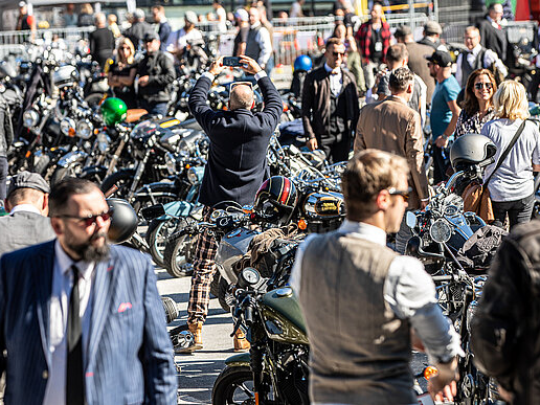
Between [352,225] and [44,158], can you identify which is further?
[44,158]

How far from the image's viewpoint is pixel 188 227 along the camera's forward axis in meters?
14.0

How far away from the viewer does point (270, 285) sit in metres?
10.8

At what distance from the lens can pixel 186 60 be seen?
3242cm

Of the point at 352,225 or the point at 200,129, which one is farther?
the point at 200,129

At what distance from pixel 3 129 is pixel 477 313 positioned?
15136 millimetres

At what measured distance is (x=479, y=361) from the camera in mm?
6429

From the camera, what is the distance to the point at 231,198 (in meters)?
14.3

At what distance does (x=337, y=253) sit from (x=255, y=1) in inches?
1556

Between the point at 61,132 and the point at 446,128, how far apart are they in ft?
28.2

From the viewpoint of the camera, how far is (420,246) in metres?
9.35

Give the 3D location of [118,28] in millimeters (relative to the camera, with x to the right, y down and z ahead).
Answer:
(-3663, -4208, 46525)

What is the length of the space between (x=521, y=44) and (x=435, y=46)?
1151cm

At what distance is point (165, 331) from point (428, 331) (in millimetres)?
1077

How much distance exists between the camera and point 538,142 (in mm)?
14190

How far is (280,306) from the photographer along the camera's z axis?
381 inches

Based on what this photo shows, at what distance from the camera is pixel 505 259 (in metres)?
6.23

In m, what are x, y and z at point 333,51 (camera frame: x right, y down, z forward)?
(0.68, -1.61, 20.53)

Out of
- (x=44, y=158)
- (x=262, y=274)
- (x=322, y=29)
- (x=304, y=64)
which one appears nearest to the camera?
(x=262, y=274)

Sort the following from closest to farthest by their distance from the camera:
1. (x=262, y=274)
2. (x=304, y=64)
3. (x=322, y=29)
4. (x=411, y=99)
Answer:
(x=262, y=274), (x=411, y=99), (x=304, y=64), (x=322, y=29)

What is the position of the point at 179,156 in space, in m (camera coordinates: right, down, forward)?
(-0.97, -0.49, 20.60)

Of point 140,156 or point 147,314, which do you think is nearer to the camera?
point 147,314

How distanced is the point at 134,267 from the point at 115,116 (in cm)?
1603
